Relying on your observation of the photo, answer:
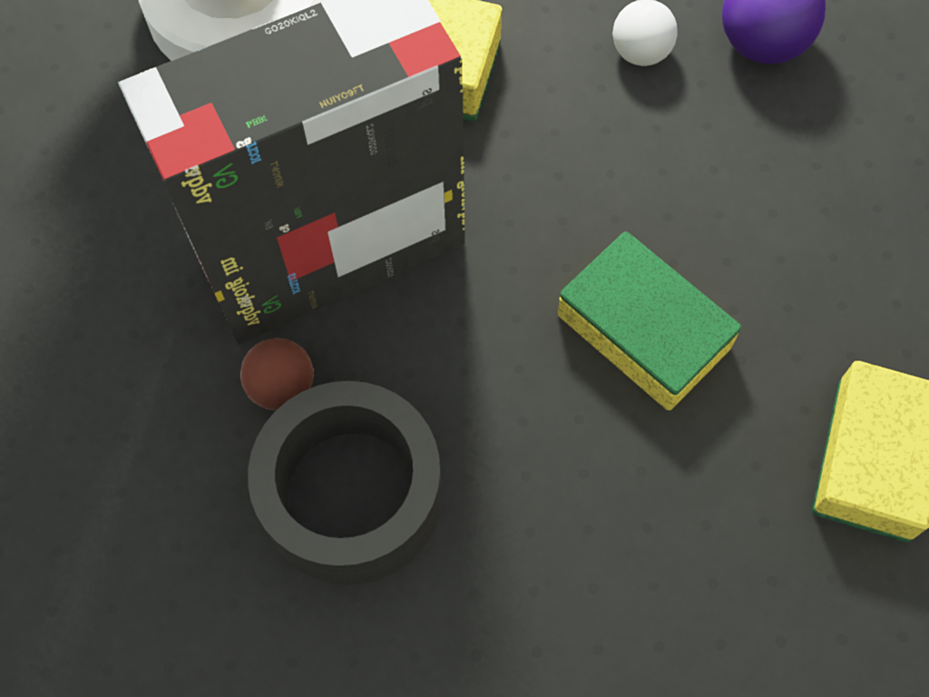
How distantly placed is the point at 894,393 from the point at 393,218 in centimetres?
30.6

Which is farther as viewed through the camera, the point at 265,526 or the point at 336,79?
the point at 265,526

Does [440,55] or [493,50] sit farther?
[493,50]

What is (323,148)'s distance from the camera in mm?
600

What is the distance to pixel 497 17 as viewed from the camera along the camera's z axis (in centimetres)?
79.1

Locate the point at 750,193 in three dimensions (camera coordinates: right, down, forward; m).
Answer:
(0.187, -0.101, 0.780)

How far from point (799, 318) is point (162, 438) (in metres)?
0.397

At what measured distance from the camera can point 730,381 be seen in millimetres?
728

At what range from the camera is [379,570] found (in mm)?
663

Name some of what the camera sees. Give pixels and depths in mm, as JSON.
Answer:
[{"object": "box", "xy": [311, 153], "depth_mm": 599}, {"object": "sponge", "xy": [648, 319], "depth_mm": 710}]

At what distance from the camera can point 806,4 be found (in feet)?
2.513

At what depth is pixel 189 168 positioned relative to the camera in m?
0.564

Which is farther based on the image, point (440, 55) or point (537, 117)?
point (537, 117)

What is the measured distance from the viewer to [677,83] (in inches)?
32.07

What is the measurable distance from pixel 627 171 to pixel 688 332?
5.36 inches

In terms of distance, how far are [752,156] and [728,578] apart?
0.283 metres

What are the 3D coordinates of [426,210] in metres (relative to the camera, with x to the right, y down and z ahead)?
(-0.022, -0.081, 0.704)

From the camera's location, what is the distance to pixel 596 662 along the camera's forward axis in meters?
0.662
